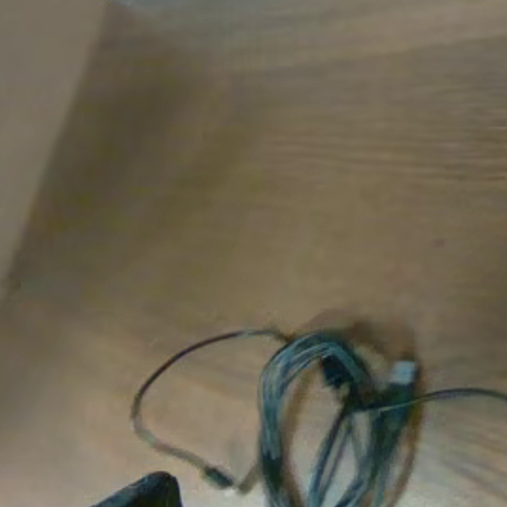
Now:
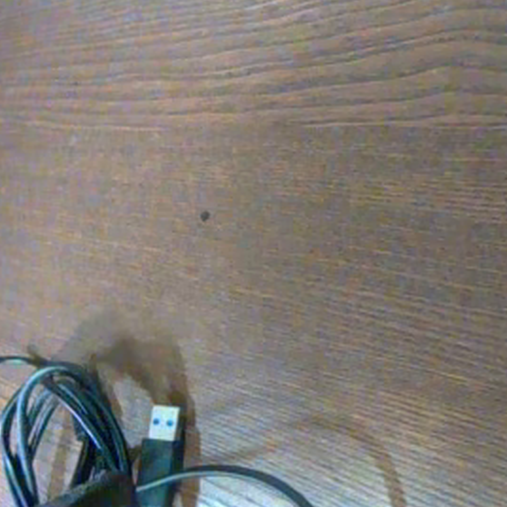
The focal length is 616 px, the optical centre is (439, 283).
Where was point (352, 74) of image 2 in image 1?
out of view
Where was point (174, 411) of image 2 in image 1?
[411, 365]
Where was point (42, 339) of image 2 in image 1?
[282, 322]
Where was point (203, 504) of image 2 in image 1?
[425, 427]
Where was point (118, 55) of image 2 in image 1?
[366, 133]
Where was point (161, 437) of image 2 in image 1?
[400, 381]
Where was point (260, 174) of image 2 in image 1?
[485, 218]
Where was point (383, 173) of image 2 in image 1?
out of view
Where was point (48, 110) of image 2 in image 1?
[299, 165]
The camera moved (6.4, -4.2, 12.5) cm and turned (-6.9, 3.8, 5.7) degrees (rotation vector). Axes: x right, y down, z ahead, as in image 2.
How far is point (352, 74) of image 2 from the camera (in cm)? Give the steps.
Same point in image 1: out of view, so can't triangulate
Depth by eye ≈ 20.9 cm
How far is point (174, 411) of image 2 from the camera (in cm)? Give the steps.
Same point in image 1: (411, 365)
Lens distortion: small
Corrected for the turn = (411, 365) rotated by (6.9, -3.8, -5.7) degrees = (375, 295)
Shift in x = 375 - 174 = 201 px
Pixels from centre = 375 - 439 = -64 px
Depth = (focal length × move right - pixels from centre × move ahead) / shift = (616 × 6.4 - (-64) × 12.5) / 201 = (3942.4 - (-800)) / 201 = 4742.4 / 201 = 23.6 cm
